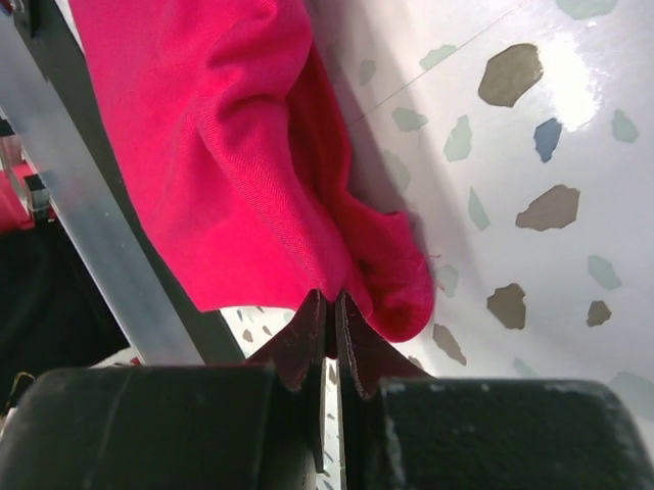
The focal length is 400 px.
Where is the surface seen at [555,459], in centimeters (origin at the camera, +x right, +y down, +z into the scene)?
(1.6, 1.5, 2.9)

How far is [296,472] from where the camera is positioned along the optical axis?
61 millimetres

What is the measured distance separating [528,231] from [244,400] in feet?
0.385

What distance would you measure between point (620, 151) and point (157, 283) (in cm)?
44.9

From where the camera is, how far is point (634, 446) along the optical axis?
3.0 cm

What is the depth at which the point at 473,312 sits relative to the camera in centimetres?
15.7

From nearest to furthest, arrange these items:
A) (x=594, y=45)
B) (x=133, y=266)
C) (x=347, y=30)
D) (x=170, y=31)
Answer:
1. (x=594, y=45)
2. (x=347, y=30)
3. (x=170, y=31)
4. (x=133, y=266)

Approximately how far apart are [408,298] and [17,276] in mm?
950

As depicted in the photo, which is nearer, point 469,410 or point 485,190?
point 469,410

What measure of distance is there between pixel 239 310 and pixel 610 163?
0.923 ft

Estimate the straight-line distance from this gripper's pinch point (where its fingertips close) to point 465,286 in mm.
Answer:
52

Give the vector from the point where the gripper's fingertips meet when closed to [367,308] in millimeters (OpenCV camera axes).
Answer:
(14, 5, 13)

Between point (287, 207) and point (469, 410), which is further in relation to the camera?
point (287, 207)

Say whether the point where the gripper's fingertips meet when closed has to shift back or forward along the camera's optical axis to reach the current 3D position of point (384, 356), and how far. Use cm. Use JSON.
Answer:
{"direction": "back", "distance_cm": 6.4}

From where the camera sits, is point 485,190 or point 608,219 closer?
point 608,219

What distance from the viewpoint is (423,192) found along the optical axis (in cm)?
14.9

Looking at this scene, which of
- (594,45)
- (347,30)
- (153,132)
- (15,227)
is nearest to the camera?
(594,45)

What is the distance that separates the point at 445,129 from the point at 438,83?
0.047ft

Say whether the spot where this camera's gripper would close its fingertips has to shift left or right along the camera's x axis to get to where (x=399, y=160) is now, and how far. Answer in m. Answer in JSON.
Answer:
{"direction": "right", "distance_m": 0.025}

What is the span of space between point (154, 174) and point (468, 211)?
0.180 meters

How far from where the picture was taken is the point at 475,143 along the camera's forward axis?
126 mm

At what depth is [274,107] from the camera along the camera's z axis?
0.127m

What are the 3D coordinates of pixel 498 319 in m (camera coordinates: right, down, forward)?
(0.061, 0.025, 0.149)

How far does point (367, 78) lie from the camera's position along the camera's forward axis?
145mm

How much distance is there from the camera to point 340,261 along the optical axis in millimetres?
141

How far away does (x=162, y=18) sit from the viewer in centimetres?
17.2

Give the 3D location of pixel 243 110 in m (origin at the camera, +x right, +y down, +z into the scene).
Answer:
(-0.028, -0.042, 0.121)
